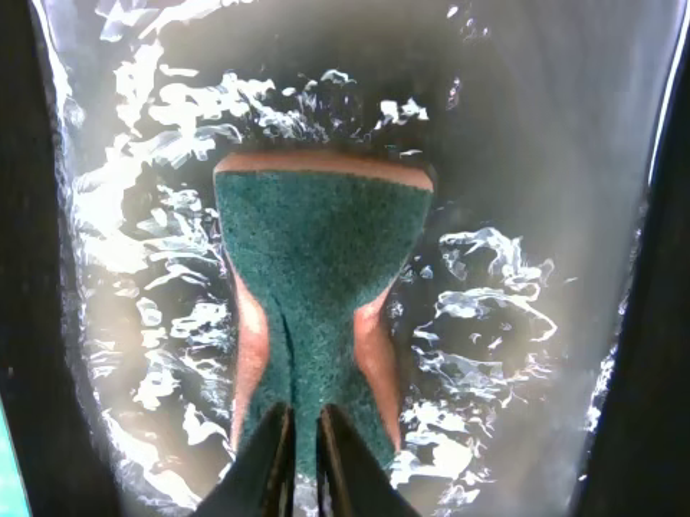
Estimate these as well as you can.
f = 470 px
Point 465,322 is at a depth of 153 mm.
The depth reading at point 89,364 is 149 mm.
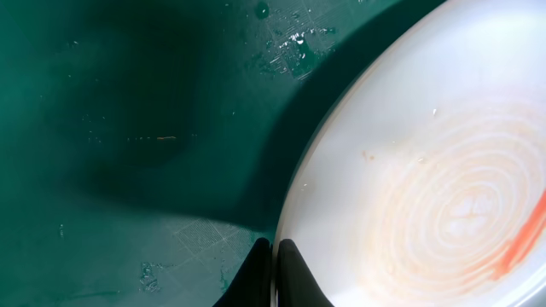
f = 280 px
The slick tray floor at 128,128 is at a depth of 83 mm.
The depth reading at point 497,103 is 107 mm.
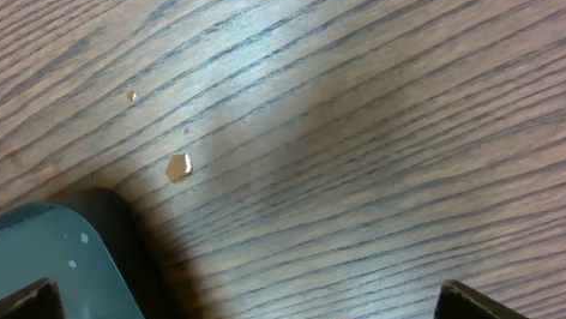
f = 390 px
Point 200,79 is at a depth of 178 mm.
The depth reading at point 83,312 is 204 mm.
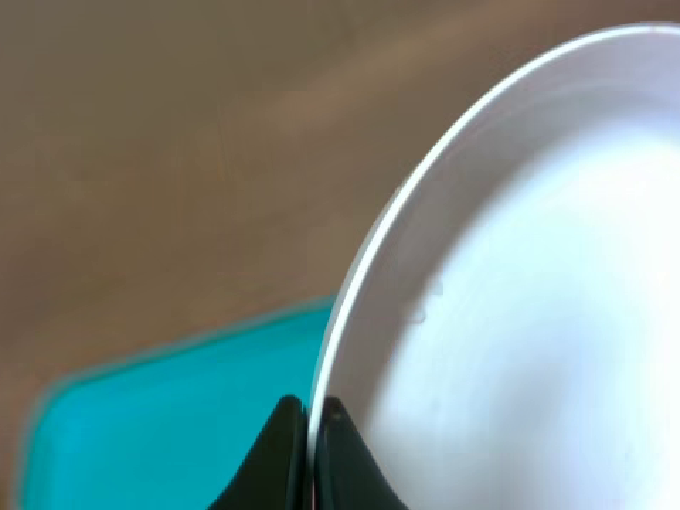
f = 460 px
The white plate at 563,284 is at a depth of 131 mm.
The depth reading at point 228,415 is 340 mm.
